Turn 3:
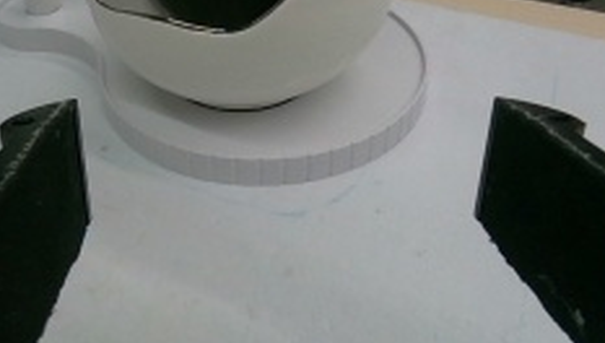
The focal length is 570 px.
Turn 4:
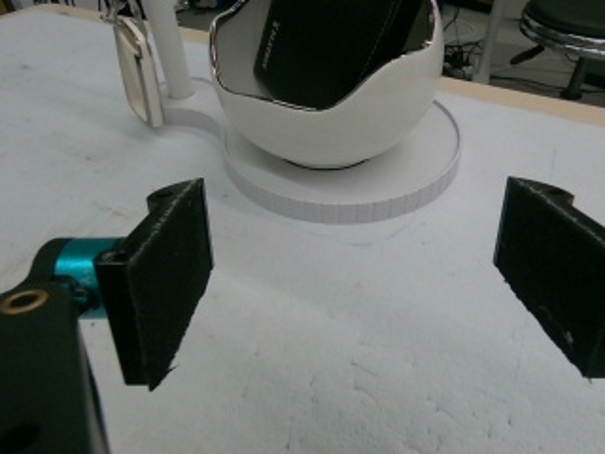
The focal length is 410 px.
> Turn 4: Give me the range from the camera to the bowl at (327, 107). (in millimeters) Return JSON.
{"estimate_mm": 197}
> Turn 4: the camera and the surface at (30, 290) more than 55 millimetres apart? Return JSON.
{"estimate": true}
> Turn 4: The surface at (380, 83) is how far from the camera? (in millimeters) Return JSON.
{"estimate_mm": 192}
